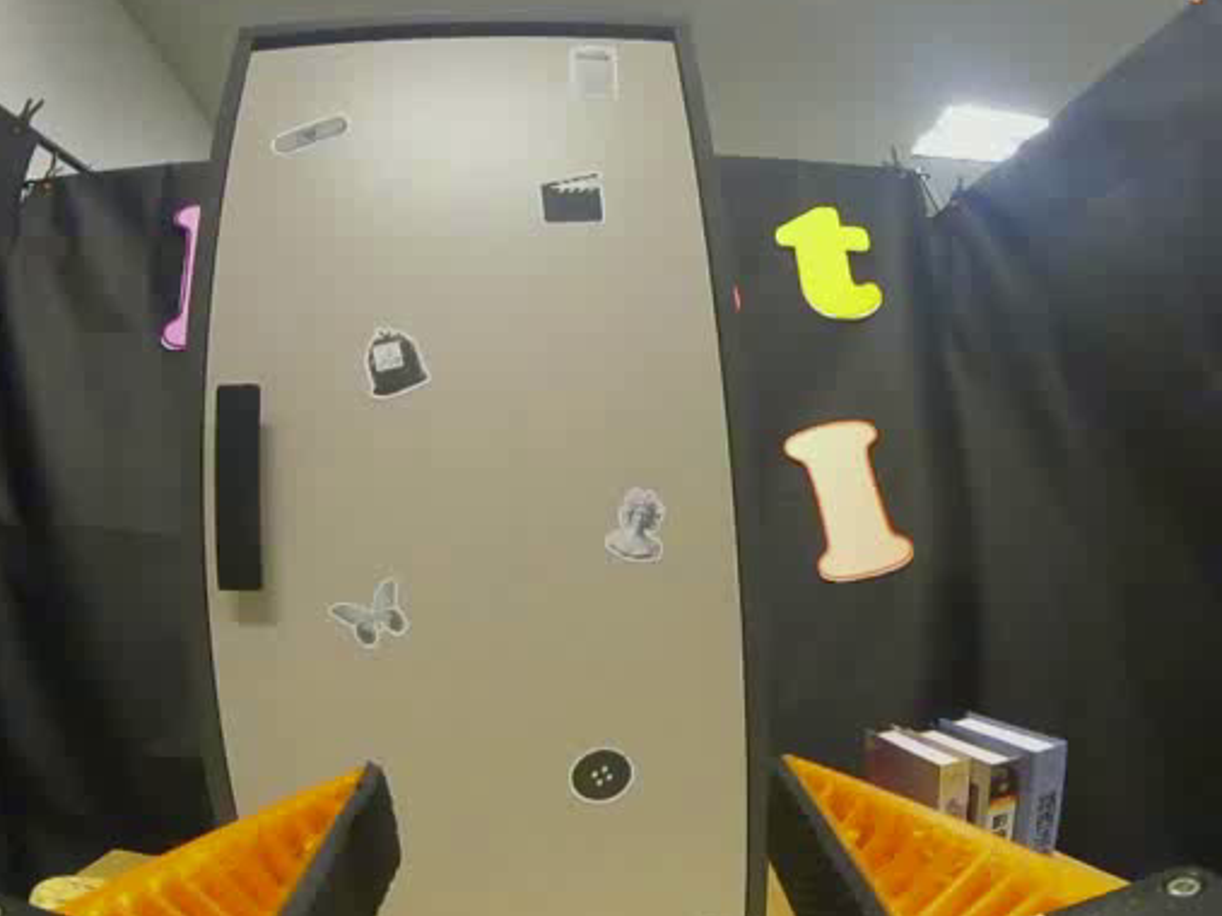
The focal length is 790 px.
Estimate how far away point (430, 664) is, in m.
0.47
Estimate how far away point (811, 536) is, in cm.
148.1
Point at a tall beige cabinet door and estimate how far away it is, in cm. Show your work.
Location: (483, 483)
Edges: (207, 506), (737, 478)
Size in pixels = sqrt((737 - 207)**2 + (506 - 478)**2) = 531 px
Real size ~ 34.4 cm
Distance from the camera = focal length * real size / size in pixels = 790 * 34.4 / 531 = 51.2 cm
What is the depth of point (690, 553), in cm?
50.6
